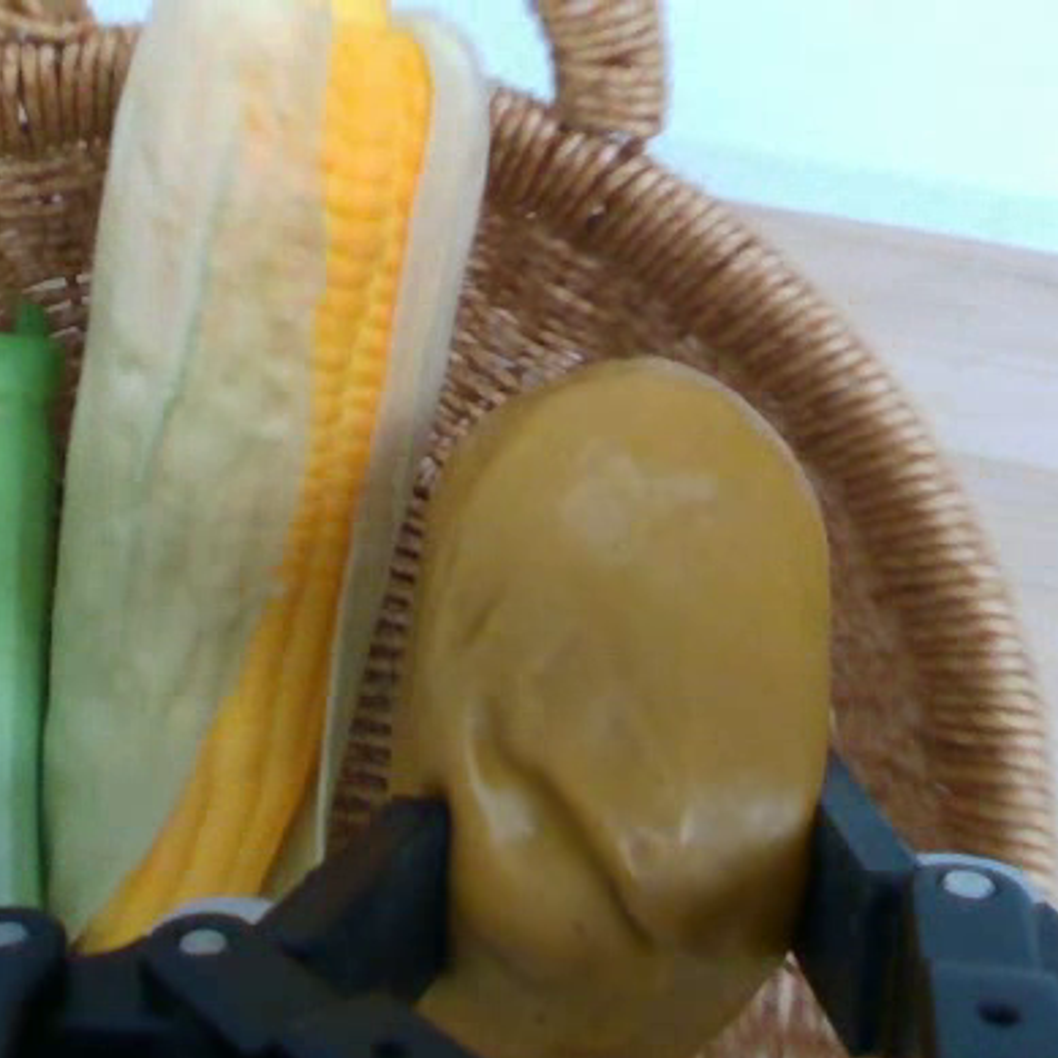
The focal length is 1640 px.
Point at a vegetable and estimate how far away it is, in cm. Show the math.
Pixel: (632, 697)
Endpoints: (398, 727), (830, 727)
Span in the image = 830 - 398 = 432 px
Physical span ≈ 4.7 cm
Depth = focal length · physical span / span in the image = 1640 · 4.7 / 432 = 17.8 cm
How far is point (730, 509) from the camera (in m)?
0.176
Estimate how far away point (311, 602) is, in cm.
23.7
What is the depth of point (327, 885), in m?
0.159
